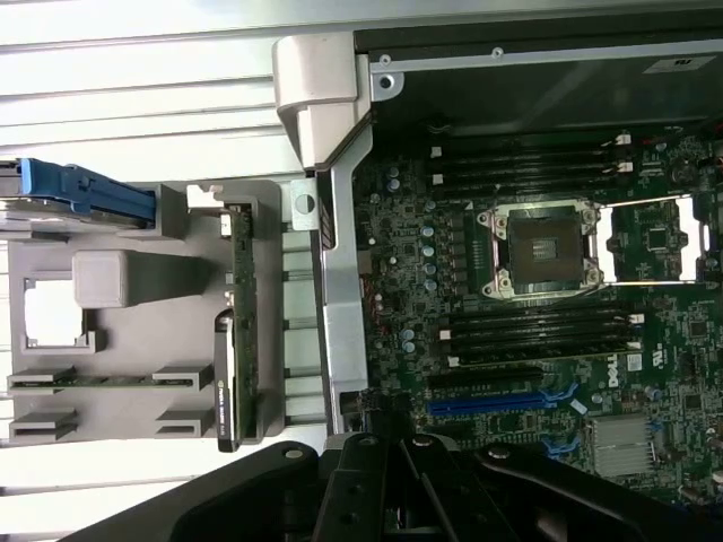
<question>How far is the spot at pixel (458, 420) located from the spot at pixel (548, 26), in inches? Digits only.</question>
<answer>10.7</answer>
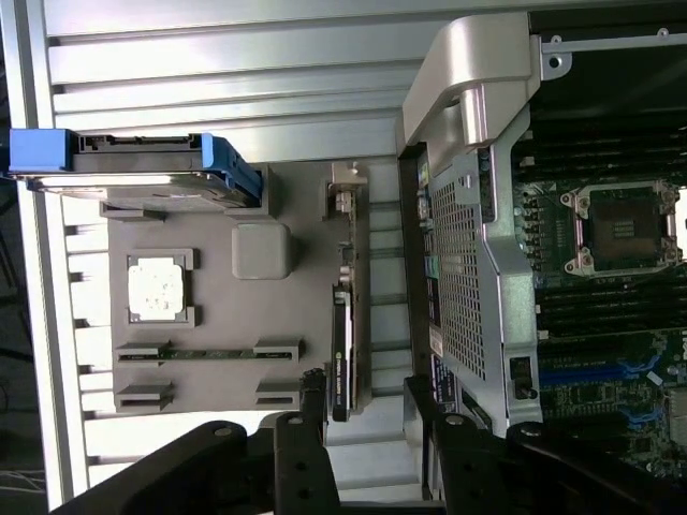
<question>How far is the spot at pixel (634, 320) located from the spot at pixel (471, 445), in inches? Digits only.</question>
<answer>12.8</answer>
